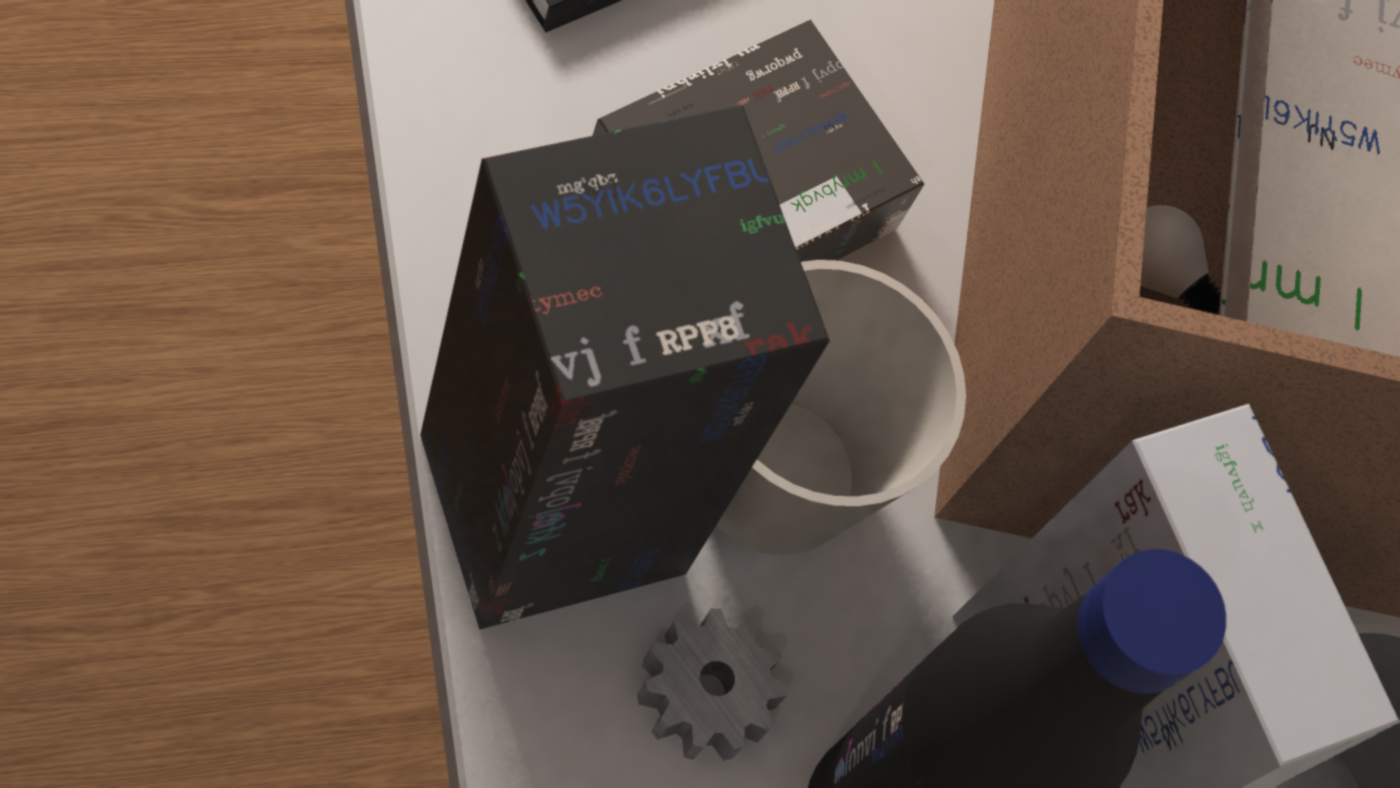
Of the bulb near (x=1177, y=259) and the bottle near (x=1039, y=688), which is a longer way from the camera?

The bulb

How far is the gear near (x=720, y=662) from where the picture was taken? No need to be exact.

Roughly 72 cm

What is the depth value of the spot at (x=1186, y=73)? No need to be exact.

Roughly 86 cm

